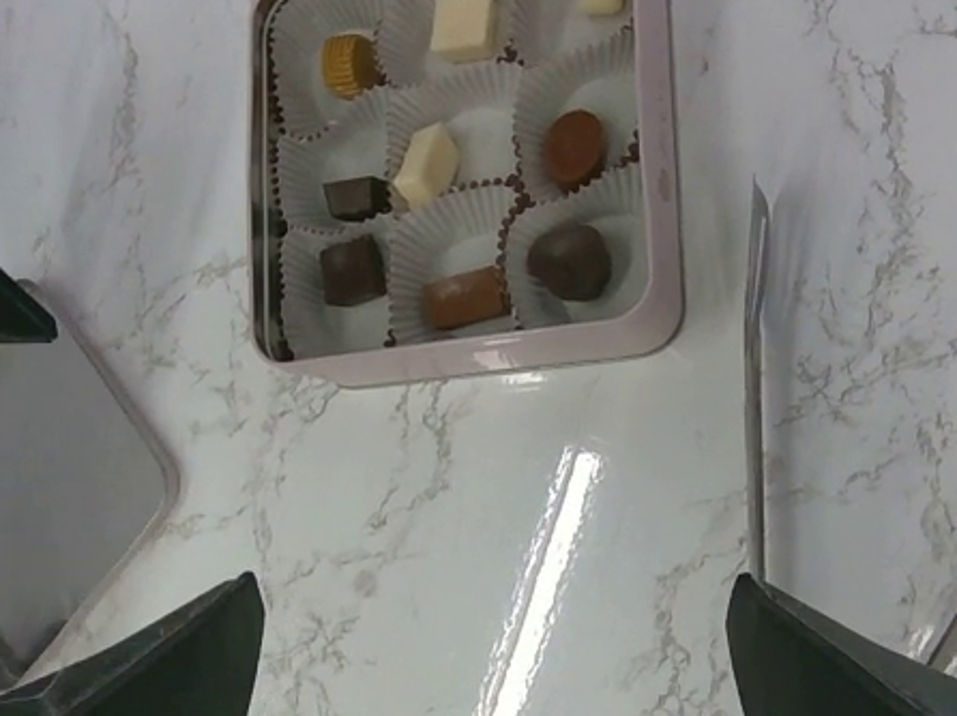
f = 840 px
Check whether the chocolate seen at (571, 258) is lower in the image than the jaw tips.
no
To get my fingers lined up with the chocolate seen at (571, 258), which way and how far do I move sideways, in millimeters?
right 32
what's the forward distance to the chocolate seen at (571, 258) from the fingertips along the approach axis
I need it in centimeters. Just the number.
21.4
